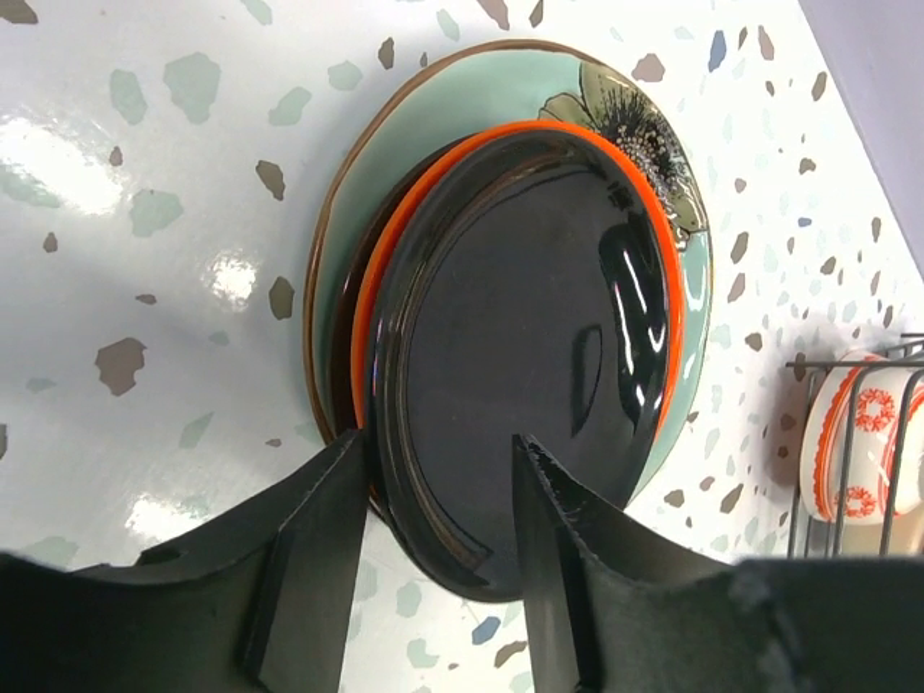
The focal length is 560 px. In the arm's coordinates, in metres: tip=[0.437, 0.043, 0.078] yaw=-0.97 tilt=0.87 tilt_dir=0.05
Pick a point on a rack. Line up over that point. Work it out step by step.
Rack: at (819, 537)
Spot straight below the gripper: (416, 432)
Gap right in the image ~ 0.359 m
Gap up in the image ~ -0.145 m
Image right, in the arm's axes = (cos(yaw), sin(yaw)) = (cos(-0.97), sin(-0.97)) = (0.565, -0.825)
Image up, in the arm's axes = (-sin(yaw), cos(yaw)) = (0.825, 0.565)
Move = gap right * image right + gap up * image up = 0.359 * (0.565, -0.825) + (-0.145) * (0.825, 0.565) = (0.083, -0.378) m
New position = tip + move = (0.437, 0.043) + (0.083, -0.378) = (0.520, -0.335) m
Distance to move = sqrt(0.083**2 + (-0.378)**2) = 0.387 m
Lined up already (within 0.02 m)? 0.387 >= 0.02, so no
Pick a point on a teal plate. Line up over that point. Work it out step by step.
Teal plate: at (498, 83)
Spot straight below the gripper: (416, 432)
Gap right in the image ~ 0.047 m
Gap up in the image ~ 0.111 m
Image right, in the arm's axes = (cos(yaw), sin(yaw)) = (cos(-0.97), sin(-0.97)) = (0.565, -0.825)
Image up, in the arm's axes = (-sin(yaw), cos(yaw)) = (0.825, 0.565)
Move = gap right * image right + gap up * image up = 0.047 * (0.565, -0.825) + 0.111 * (0.825, 0.565) = (0.118, 0.024) m
New position = tip + move = (0.437, 0.043) + (0.118, 0.024) = (0.555, 0.067) m
Distance to move = sqrt(0.118**2 + 0.024**2) = 0.120 m
Lined up already (within 0.02 m)? 0.120 >= 0.02, so no
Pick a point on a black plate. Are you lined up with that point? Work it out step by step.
Black plate: at (521, 318)
Spot straight below the gripper: (416, 432)
Gap right in the image ~ 0.044 m
Gap up in the image ~ 0.031 m
Image right, in the arm's axes = (cos(yaw), sin(yaw)) = (cos(-0.97), sin(-0.97)) = (0.565, -0.825)
Image up, in the arm's axes = (-sin(yaw), cos(yaw)) = (0.825, 0.565)
Move = gap right * image right + gap up * image up = 0.044 * (0.565, -0.825) + 0.031 * (0.825, 0.565) = (0.050, -0.019) m
New position = tip + move = (0.437, 0.043) + (0.050, -0.019) = (0.487, 0.024) m
Distance to move = sqrt(0.050**2 + (-0.019)**2) = 0.053 m
Lined up (within 0.02 m)? 0.053 >= 0.02, so no
